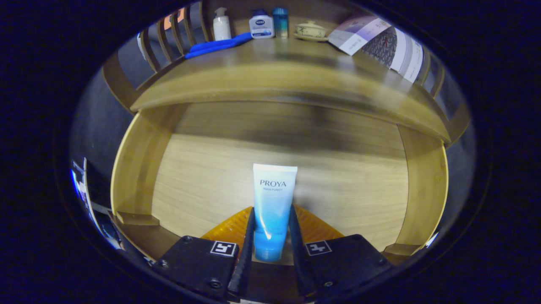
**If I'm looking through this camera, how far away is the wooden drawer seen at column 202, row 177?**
0.196 metres from the camera.

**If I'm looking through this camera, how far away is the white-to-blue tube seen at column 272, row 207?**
0.126 metres from the camera.

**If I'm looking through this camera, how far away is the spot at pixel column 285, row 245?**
0.141 metres from the camera.

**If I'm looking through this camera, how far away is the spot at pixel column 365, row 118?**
0.230 metres from the camera.

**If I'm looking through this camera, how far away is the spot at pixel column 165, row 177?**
0.195 metres from the camera.

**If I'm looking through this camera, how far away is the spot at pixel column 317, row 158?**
0.199 metres from the camera.

